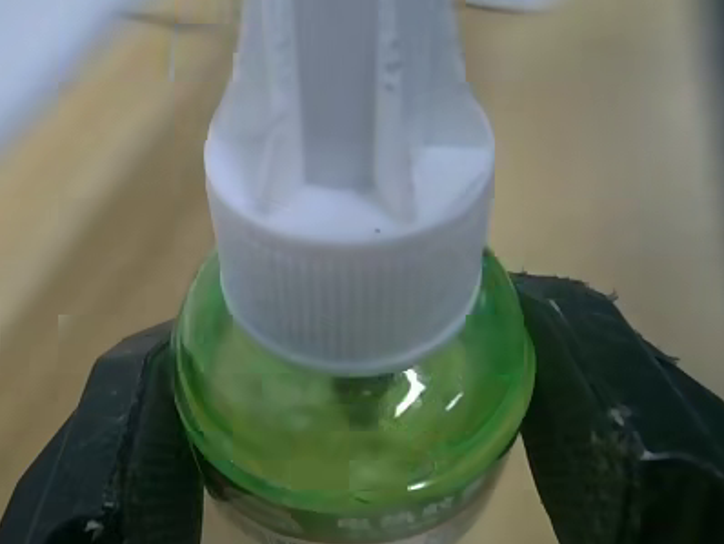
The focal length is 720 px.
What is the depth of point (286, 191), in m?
0.062
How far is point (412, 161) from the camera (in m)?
0.062
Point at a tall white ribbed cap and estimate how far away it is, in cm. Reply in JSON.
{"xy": [350, 148], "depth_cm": 6.1}
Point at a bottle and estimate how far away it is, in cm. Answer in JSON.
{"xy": [353, 353], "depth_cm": 6.6}
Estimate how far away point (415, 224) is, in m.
0.060
